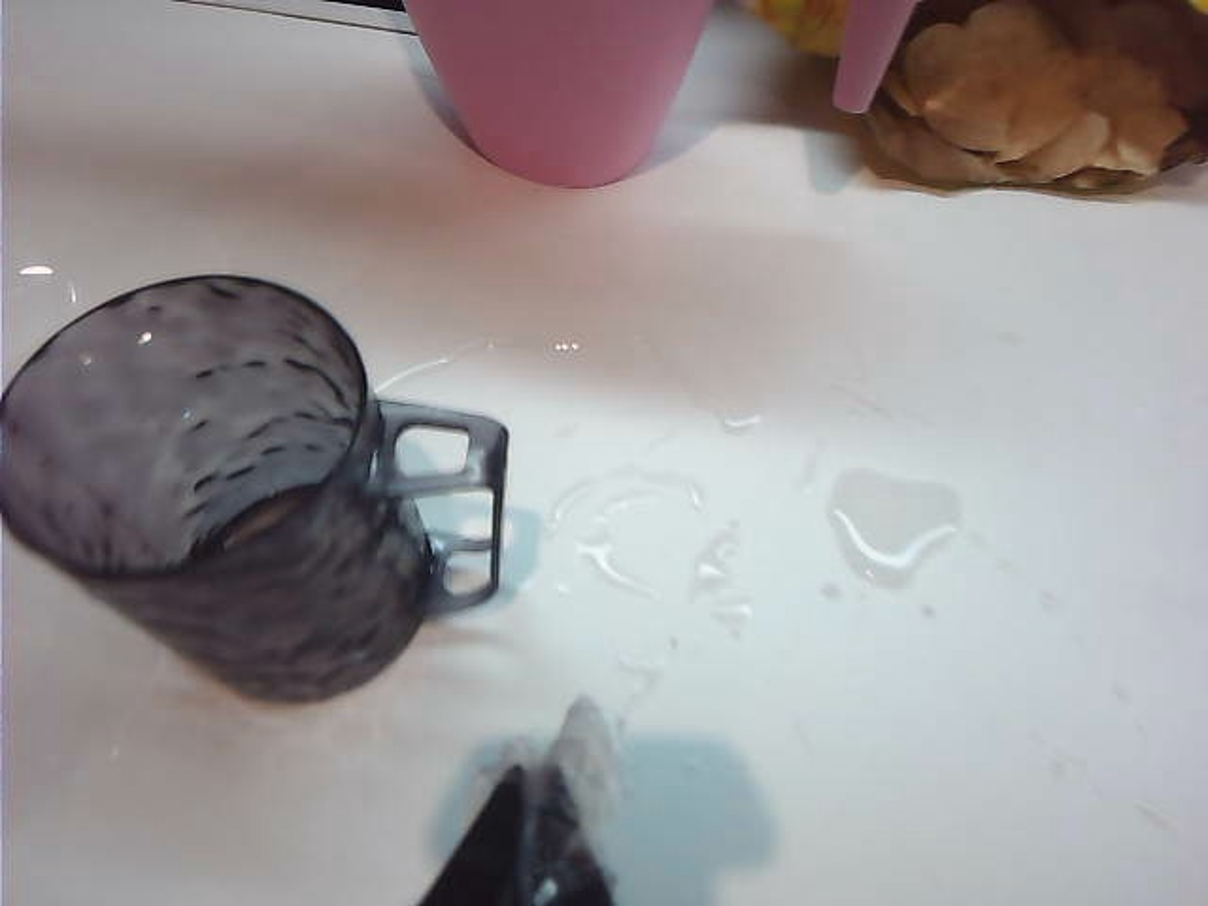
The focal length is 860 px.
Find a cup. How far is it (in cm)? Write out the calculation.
Location: (199, 438)
Opposite edges: (45, 345), (449, 610)
Apparent span = √((449 - 45)² + (610 - 345)²) = 483 px
Physical span ≈ 12.5 cm
Depth = focal length × physical span / apparent span = 860 × 12.5 / 483 = 22.3 cm
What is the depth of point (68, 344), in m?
0.19
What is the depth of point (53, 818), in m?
0.23
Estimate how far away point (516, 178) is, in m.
0.36
